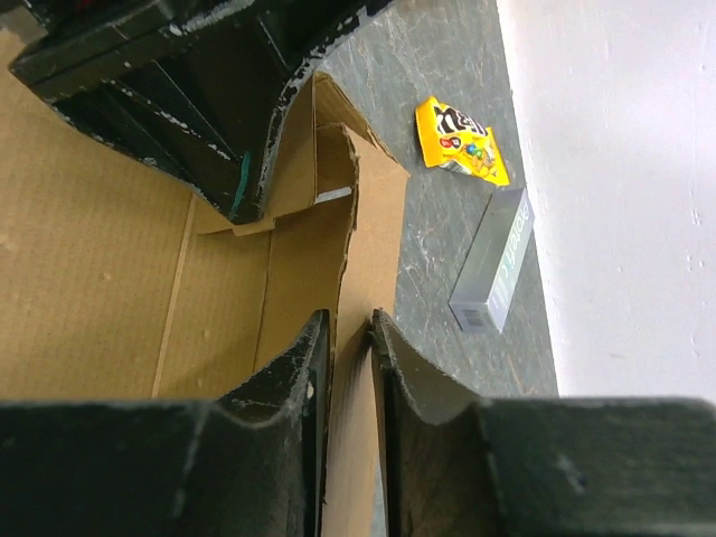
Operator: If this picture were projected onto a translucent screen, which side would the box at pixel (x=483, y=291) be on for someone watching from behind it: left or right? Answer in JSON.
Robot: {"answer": "left"}
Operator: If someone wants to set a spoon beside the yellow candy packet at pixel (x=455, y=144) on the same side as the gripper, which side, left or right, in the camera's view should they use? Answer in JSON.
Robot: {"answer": "left"}
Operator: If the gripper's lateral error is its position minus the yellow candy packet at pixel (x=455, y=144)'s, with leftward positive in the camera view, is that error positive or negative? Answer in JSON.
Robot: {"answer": "positive"}
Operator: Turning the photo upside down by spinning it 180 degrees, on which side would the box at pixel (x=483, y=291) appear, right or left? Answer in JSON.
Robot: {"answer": "left"}
